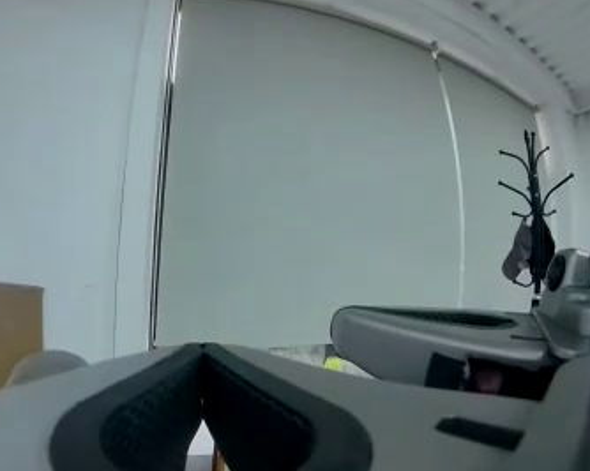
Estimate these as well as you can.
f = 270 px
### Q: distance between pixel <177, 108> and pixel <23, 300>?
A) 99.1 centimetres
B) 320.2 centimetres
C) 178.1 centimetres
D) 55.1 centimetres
A

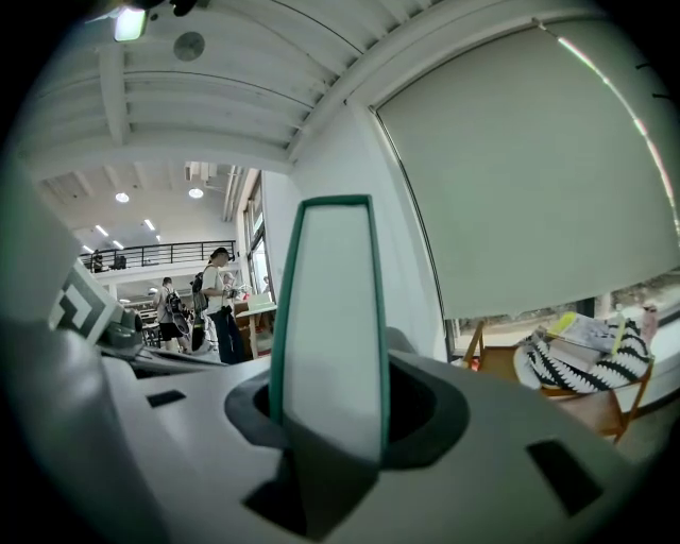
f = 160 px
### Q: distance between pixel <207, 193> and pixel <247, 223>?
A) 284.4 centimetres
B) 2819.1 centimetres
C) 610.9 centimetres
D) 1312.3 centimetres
A

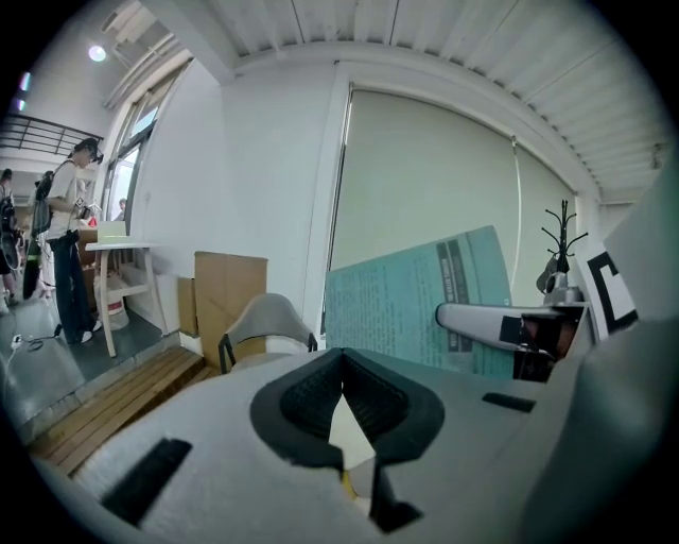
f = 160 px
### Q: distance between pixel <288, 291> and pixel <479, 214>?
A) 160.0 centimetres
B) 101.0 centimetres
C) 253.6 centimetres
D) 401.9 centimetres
A

